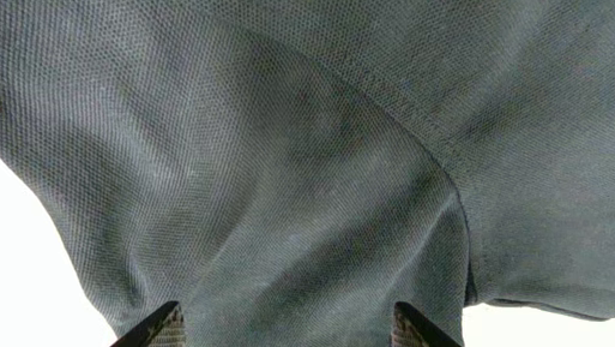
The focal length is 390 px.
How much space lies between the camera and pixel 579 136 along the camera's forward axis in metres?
0.130

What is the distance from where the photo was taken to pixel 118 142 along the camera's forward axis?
3.81 inches

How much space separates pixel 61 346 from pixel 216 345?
0.179ft

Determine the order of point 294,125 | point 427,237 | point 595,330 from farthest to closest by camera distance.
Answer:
point 595,330, point 427,237, point 294,125

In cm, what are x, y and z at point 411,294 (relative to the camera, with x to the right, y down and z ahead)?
(4.0, 4.6, 14.9)

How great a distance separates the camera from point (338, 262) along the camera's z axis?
5.37 inches

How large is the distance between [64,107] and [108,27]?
2.2 cm

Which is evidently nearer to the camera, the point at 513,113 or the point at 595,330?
the point at 513,113

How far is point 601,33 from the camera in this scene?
111 millimetres

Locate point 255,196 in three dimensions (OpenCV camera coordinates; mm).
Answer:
(-15, 7, 115)

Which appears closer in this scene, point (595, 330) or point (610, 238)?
point (610, 238)

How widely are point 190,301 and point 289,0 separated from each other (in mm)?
102

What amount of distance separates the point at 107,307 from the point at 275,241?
0.190 ft

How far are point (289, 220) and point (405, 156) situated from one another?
4.0 centimetres

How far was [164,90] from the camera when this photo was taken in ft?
0.303

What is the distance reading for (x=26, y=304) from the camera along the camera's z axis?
0.119 metres

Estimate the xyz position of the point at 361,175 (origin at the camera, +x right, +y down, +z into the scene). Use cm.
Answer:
(1.6, 0.1, 11.9)

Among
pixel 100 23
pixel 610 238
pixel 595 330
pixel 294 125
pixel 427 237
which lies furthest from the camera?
pixel 595 330

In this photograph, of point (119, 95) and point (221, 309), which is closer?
point (119, 95)

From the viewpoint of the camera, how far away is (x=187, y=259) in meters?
0.121

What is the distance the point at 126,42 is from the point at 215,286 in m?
0.082

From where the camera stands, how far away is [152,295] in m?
0.127

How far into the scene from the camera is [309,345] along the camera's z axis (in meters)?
0.155
